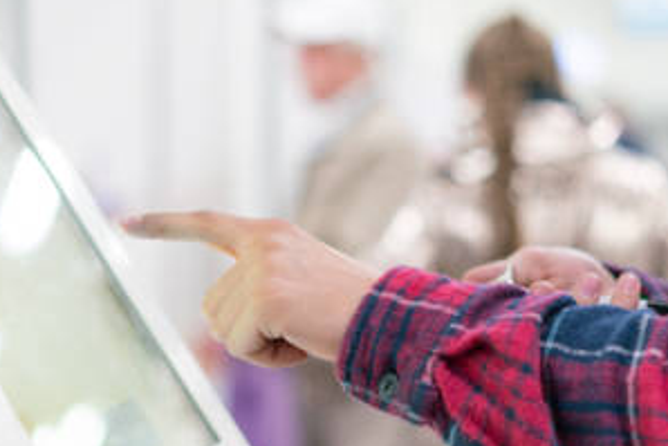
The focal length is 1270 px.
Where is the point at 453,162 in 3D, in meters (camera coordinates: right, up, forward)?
(0.20, 0.10, 2.15)

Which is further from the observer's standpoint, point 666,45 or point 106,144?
point 666,45

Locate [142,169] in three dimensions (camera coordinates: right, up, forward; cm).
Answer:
(-44, 12, 292)

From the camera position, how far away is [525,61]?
7.17 feet

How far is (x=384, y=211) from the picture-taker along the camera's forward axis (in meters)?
2.74

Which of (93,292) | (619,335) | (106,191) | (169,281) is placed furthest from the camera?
(169,281)

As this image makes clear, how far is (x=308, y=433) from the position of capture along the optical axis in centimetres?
314

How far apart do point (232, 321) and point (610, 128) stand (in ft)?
5.29

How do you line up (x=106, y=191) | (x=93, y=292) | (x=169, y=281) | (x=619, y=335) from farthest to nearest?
(x=169, y=281), (x=106, y=191), (x=93, y=292), (x=619, y=335)

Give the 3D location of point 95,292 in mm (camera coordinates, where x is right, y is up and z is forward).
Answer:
(-150, -44, 796)

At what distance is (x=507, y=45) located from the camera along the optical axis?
2.21m

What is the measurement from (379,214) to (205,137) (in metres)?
1.01

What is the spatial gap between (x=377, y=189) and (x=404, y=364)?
214 centimetres

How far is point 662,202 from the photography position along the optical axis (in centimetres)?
213

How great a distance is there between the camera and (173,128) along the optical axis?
10.4 ft

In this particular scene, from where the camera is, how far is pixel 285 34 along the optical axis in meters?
3.24

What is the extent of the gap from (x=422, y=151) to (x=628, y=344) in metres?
2.32

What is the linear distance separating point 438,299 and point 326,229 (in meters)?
2.09

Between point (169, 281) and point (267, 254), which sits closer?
point (267, 254)

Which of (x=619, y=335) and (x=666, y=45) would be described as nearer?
(x=619, y=335)

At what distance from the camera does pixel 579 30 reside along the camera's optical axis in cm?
1089

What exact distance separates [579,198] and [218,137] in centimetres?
184

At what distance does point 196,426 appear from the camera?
2.71 feet
